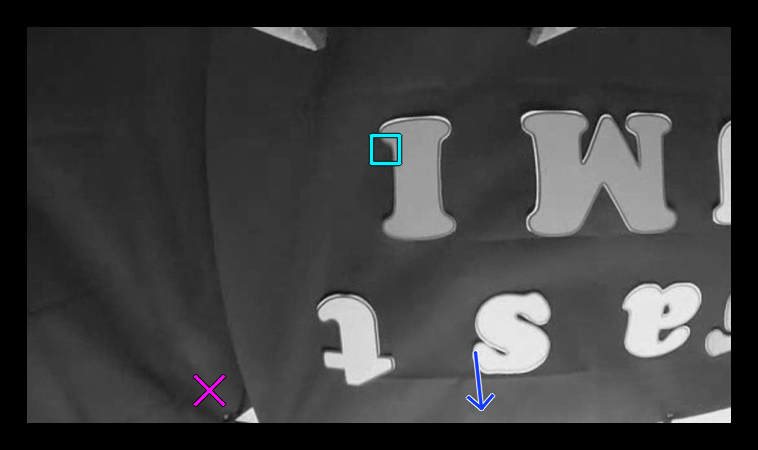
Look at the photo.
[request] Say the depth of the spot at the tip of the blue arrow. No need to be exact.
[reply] 0.91 m
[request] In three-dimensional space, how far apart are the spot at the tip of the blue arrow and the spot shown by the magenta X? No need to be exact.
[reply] 0.80 m
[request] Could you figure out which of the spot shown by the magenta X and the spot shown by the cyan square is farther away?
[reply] The spot shown by the magenta X
